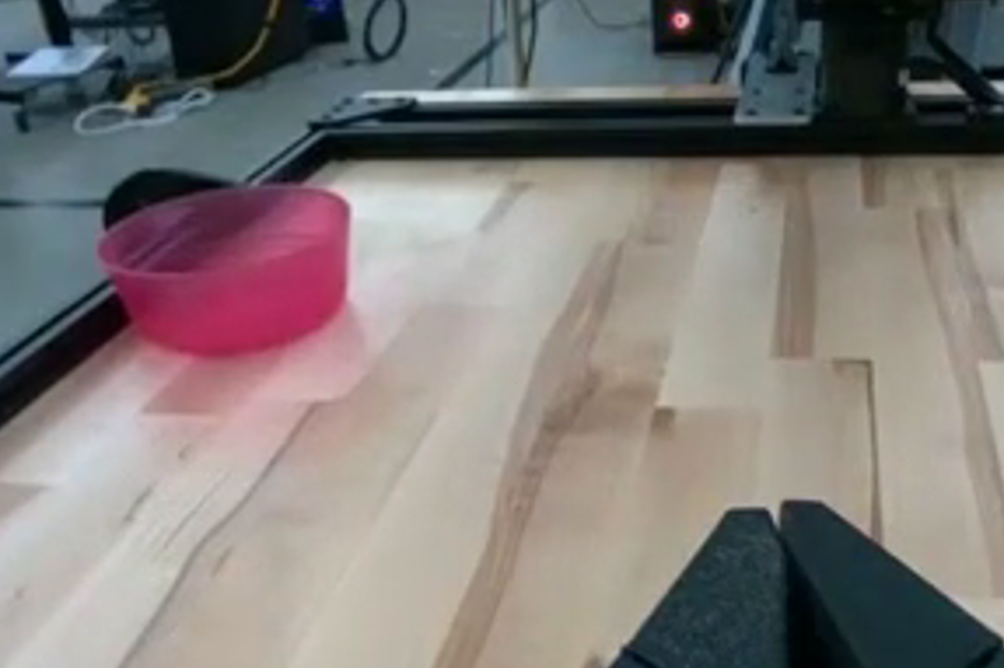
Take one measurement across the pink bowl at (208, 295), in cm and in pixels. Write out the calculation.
Physical span ≈ 10.6 cm
Edges: (112, 282), (349, 261)
Span in pixels = √((349 − 112)² + (282 − 261)²) = 238 px
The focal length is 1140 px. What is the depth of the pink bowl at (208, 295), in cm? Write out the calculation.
Depth = focal length × physical span / span in pixels = 1140 × 10.6 / 238 = 50.8 cm
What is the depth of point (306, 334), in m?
0.54
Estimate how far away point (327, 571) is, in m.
0.37
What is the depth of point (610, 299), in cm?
55.6
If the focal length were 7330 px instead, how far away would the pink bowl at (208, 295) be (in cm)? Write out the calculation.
Depth = focal length × physical span / span in pixels = 7330 × 10.6 / 238 = 326.5 cm
